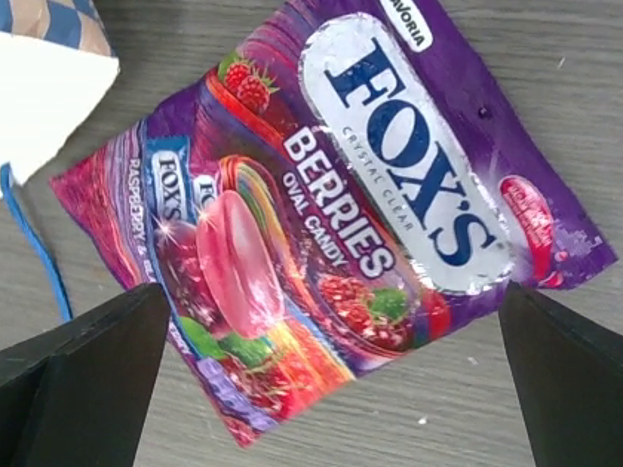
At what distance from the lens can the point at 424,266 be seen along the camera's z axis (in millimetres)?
185

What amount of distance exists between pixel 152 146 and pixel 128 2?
0.058 metres

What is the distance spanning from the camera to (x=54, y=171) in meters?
0.252

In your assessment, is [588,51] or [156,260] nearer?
[588,51]

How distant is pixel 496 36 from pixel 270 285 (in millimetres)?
112

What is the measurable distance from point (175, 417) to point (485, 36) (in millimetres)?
202

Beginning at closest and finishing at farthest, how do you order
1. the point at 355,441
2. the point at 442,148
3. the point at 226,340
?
the point at 442,148, the point at 226,340, the point at 355,441

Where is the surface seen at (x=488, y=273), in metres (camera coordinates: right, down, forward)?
(0.056, 0.013, 0.182)

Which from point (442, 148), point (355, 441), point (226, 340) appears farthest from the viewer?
point (355, 441)

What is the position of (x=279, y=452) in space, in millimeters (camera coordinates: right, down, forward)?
(-13, 93, 249)

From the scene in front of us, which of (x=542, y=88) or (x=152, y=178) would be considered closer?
(x=542, y=88)

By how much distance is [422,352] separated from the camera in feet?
0.723

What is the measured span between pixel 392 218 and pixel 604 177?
0.073 m

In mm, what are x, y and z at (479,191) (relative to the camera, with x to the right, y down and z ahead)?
(53, -13, 181)

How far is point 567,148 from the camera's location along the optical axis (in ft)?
0.620

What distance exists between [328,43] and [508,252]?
88 millimetres

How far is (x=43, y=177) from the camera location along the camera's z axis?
25.4 centimetres

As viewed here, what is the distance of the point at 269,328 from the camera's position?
20.4 cm

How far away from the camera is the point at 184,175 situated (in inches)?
8.25

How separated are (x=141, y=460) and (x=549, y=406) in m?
0.213

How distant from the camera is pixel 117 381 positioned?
4.75 inches

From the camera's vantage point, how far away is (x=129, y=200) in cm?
22.1
